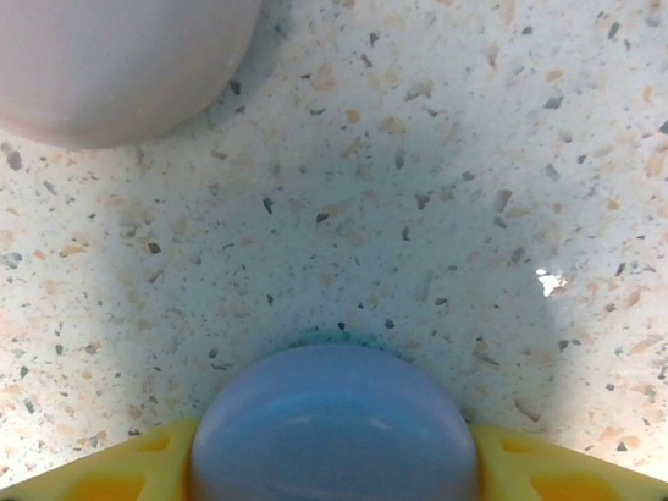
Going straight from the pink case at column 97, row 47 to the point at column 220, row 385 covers 6 centimeters.
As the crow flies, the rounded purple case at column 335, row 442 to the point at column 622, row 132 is 6 centimeters.
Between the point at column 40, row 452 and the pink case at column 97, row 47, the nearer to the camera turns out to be the pink case at column 97, row 47.
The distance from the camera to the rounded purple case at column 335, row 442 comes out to 7 centimeters.
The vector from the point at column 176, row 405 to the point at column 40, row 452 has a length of 3 centimeters.
